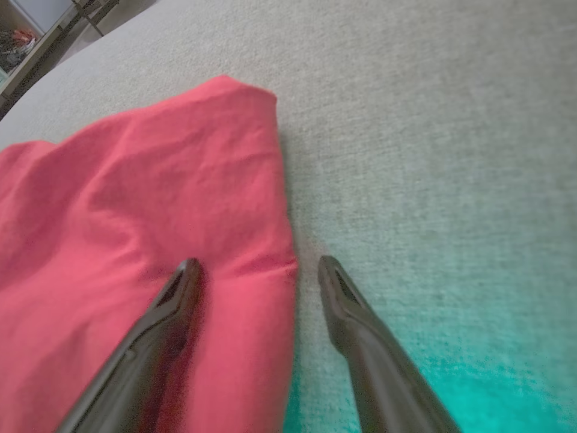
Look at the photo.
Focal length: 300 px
true distance the garment @ (x=109, y=240) to the surface at (x=151, y=22) = 10.8 inches.
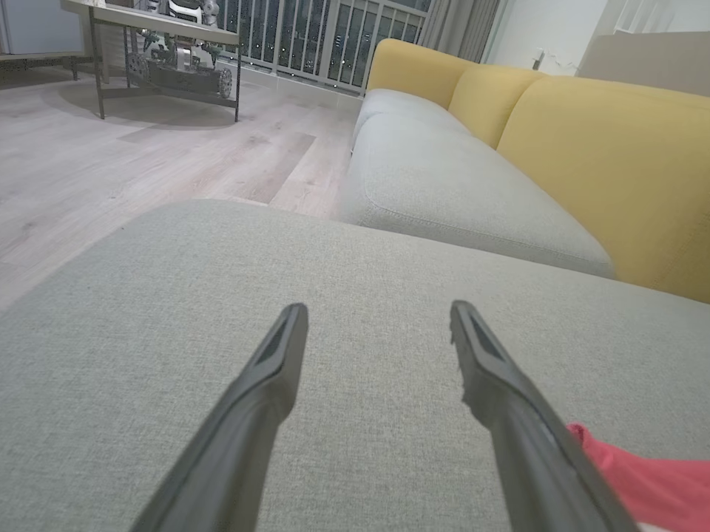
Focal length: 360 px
true distance the surface at (x=452, y=453) to the garment @ (x=702, y=488) = 6.2 inches.
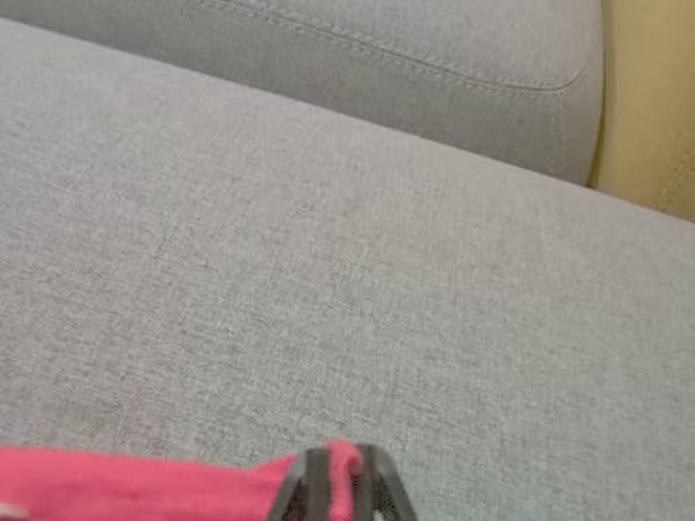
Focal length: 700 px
true distance the surface at (x=231, y=154) to the surface at (x=158, y=286) = 3.3 inches.
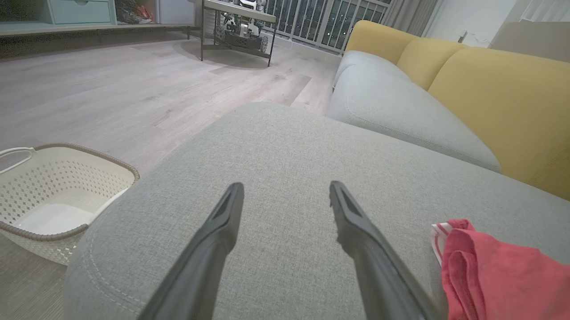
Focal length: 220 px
true distance the garment @ (x=498, y=275) to the surface at (x=419, y=122) = 24.6 inches.
